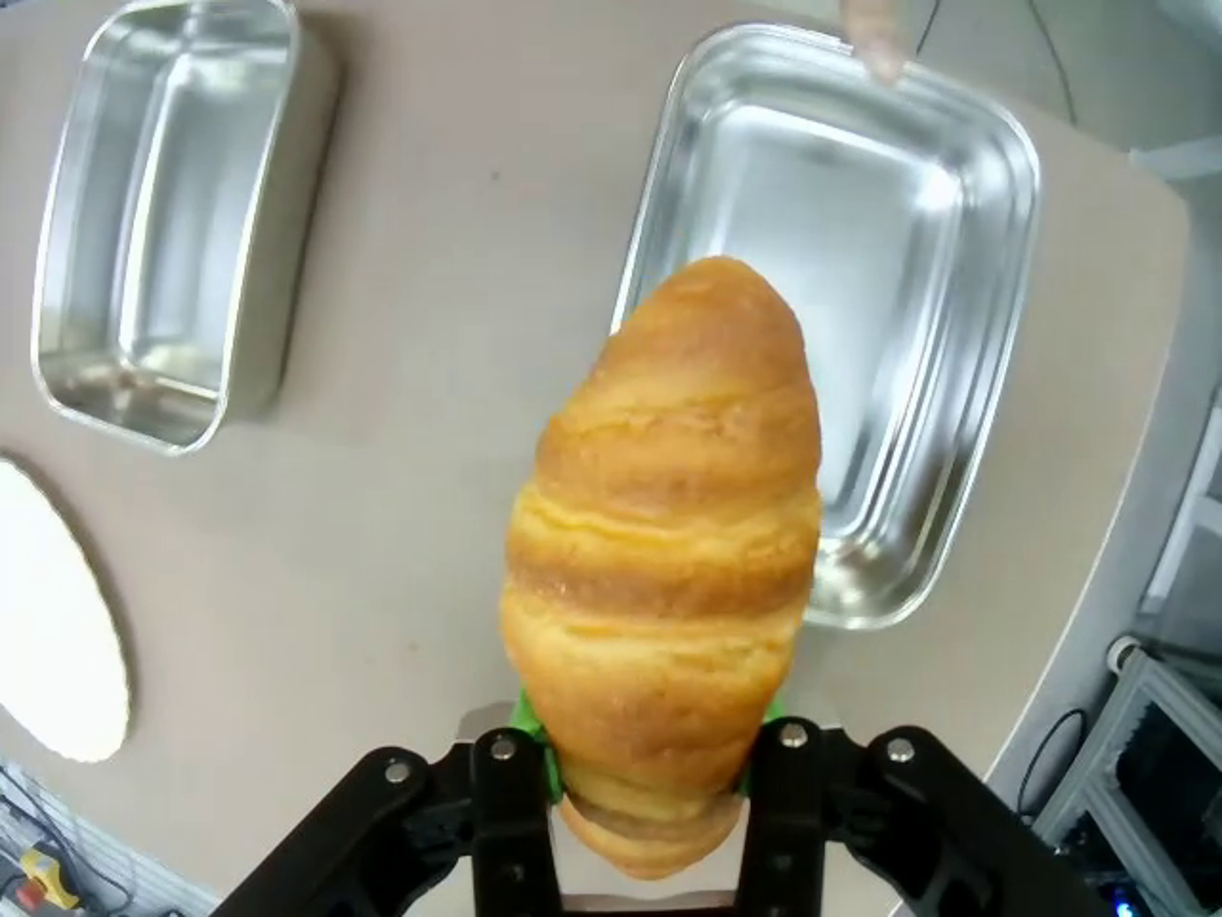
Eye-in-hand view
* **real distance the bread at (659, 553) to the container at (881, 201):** 206 millimetres.
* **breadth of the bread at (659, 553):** 47 millimetres.
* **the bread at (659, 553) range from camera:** 95 millimetres.
